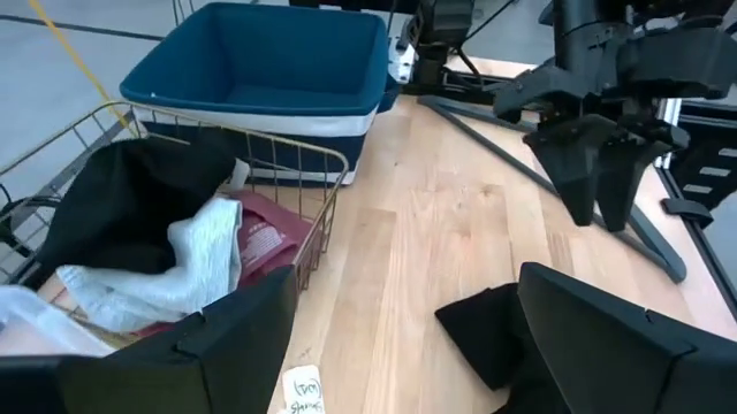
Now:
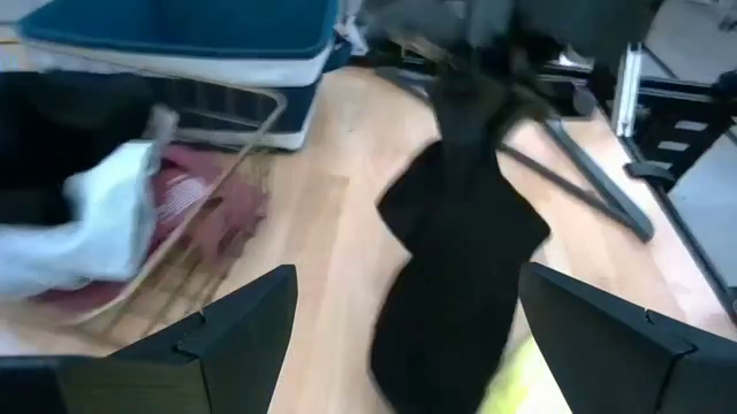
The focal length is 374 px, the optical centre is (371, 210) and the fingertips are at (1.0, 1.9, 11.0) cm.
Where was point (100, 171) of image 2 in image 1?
[198, 227]
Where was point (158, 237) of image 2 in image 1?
[243, 278]
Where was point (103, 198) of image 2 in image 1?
[203, 252]
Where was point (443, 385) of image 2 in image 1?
out of view
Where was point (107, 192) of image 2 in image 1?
[206, 247]
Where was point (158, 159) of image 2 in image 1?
[241, 211]
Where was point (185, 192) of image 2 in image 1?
[264, 239]
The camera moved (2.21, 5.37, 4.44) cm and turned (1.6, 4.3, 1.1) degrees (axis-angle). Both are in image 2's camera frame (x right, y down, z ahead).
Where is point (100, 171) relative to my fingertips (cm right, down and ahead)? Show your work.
Match in image 1: (198, 227)
Lens distortion: small
Without the rotation = (198, 227) rotated by (-1.6, -4.3, -1.1) degrees = (163, 242)
Shift in y = 242 − 171 = 71 px
Pixels from centre = 242 − 210 = 32 px
Depth = (focal length × move down − pixels from centre × move ahead) / shift = (374 × 5.37 − 32 × 4.44) / 71 = (2008.38 − 142.08) / 71 = 1866.3 / 71 = 26.3 cm
Right of the camera ≈ -19.3 cm
Down from the camera ≈ -2.8 cm
Offset = (right, down, depth) − fingertips = (-19.3, -2.8, 26.3) − (1.0, 1.9, 11.0) = (-20.3, -4.7, 15.3) cm
Would closing now pinch that exact spot? no
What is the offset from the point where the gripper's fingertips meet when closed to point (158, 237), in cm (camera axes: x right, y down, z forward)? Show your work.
Match in image 1: (243, 278)
Lens distortion: small
Without the rotation = (243, 278) rotated by (-1.6, -4.3, -1.1) degrees = (211, 294)
Shift in y = 294 − 237 = 57 px
Pixels from centre = 294 − 210 = 84 px
Depth = (focal length × move down − pixels from centre × move ahead) / shift = (374 × 5.37 − 84 × 4.44) / 57 = (2008.38 − 372.96) / 57 = 1635.42 / 57 = 28.7 cm
Right of the camera ≈ -16.5 cm
Down from the camera ≈ 2.1 cm
Offset = (right, down, depth) − fingertips = (-16.5, 2.1, 28.7) − (1.0, 1.9, 11.0) = (-17.5, 0.2, 17.7) cm
Would closing now pinch that exact spot? no
